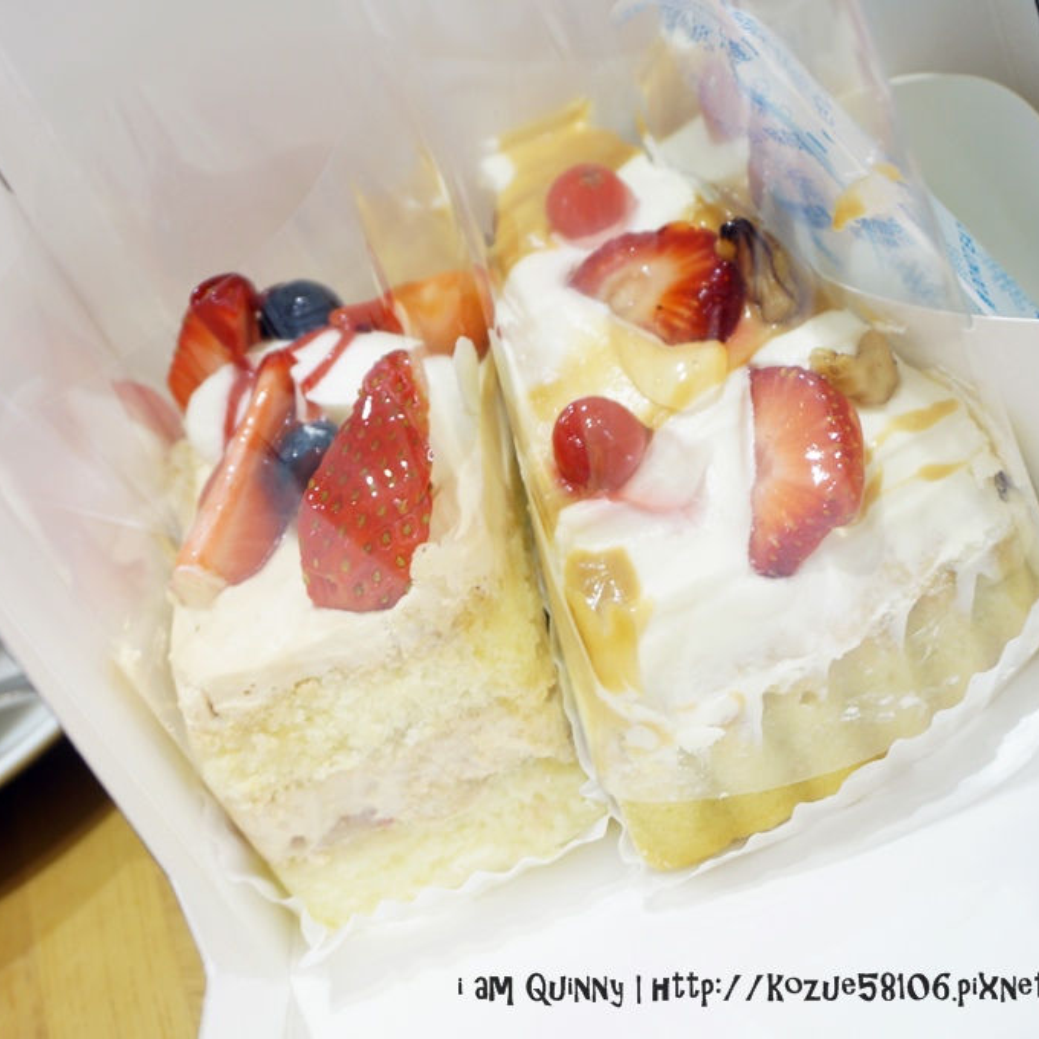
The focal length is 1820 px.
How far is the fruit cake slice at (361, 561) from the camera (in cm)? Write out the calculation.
Edges: (212, 276), (370, 916)
Actual size ≈ 9.7 cm
Apparent size = sqrt((370 - 212)^2 + (916 - 276)^2) = 659 px
Depth = focal length * actual size / apparent size = 1820 * 9.7 / 659 = 26.8 cm
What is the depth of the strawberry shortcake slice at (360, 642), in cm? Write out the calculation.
Edges: (231, 271), (382, 910)
Actual size ≈ 9.7 cm
Apparent size = sqrt((382 - 231)^2 + (910 - 271)^2) = 657 px
Depth = focal length * actual size / apparent size = 1820 * 9.7 / 657 = 26.9 cm
